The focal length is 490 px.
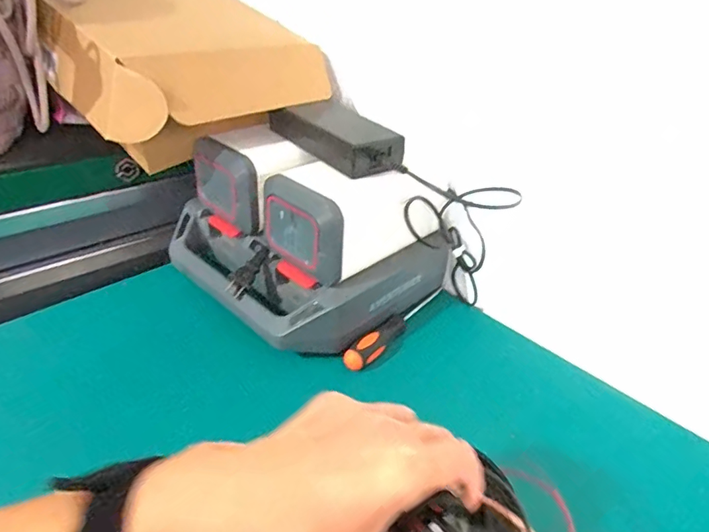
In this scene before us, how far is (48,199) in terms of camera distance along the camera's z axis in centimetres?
59.7

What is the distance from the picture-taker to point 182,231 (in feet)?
2.035

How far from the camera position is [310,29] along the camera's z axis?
5.303ft

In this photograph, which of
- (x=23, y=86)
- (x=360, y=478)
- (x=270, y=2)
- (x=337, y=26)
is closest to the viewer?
(x=360, y=478)

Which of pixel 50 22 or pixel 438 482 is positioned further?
pixel 50 22

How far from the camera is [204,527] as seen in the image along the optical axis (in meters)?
0.205

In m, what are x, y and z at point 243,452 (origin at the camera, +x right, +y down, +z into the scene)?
(-0.053, 0.089, 0.239)

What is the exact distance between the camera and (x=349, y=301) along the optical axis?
19.49 inches

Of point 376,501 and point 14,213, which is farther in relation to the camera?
point 14,213

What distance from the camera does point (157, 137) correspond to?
54.5 cm

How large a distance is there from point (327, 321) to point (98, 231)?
1.199ft

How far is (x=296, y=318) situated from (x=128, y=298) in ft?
0.762

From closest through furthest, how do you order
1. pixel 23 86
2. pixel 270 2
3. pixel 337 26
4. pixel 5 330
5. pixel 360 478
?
pixel 360 478 → pixel 5 330 → pixel 23 86 → pixel 270 2 → pixel 337 26

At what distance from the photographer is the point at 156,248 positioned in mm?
727

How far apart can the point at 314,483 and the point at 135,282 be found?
46.0 centimetres

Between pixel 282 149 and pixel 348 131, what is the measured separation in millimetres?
99

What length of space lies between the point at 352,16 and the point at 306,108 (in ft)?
4.217

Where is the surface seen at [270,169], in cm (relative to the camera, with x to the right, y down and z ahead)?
(-9.2, -10.7, 54.9)

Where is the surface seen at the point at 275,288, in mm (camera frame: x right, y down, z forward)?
(-89, 25, 563)

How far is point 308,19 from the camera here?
160.4cm

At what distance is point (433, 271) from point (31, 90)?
516 millimetres

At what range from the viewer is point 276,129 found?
59.7cm

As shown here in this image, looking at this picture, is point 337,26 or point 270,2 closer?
point 270,2
